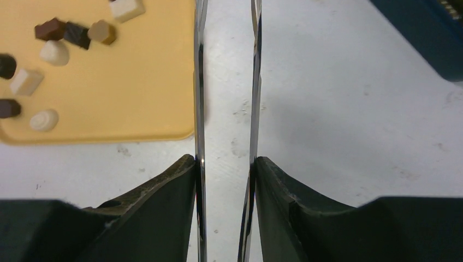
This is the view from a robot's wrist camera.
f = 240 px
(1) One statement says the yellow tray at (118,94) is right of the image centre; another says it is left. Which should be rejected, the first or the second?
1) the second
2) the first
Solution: 2
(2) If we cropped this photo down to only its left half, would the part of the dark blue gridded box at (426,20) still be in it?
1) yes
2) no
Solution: 2
